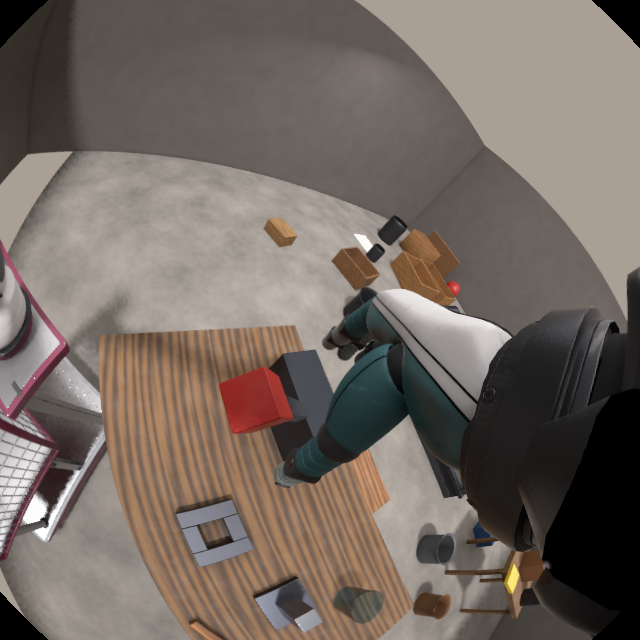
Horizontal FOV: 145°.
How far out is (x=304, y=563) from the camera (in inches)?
16.14

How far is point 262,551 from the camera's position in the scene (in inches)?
15.41

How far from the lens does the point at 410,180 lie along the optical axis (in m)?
4.04

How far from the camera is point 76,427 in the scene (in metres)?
0.65

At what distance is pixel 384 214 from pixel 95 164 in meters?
4.87

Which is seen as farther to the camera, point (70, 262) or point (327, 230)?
point (327, 230)

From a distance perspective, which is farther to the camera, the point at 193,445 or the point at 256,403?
the point at 193,445

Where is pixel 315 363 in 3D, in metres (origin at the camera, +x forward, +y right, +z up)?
(0.558, -0.010, -0.097)

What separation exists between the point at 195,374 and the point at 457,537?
2.57m

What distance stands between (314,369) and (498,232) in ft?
16.10

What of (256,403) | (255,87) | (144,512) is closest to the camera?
(256,403)

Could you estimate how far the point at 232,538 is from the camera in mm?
365

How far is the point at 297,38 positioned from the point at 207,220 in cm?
230.2

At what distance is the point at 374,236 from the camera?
380.2 centimetres

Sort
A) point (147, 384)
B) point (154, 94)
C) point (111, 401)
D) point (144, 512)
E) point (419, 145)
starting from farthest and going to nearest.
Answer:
point (419, 145) → point (154, 94) → point (147, 384) → point (111, 401) → point (144, 512)

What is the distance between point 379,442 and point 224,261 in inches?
71.16

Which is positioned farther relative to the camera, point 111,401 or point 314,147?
point 314,147

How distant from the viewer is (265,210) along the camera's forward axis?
2.56m

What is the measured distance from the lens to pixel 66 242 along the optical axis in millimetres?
1088

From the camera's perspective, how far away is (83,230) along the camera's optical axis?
121.3cm

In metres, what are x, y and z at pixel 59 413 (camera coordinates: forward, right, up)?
(0.364, -0.664, -0.238)

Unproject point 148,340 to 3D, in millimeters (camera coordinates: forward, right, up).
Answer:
(535, -432, -52)

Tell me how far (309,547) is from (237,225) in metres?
2.37
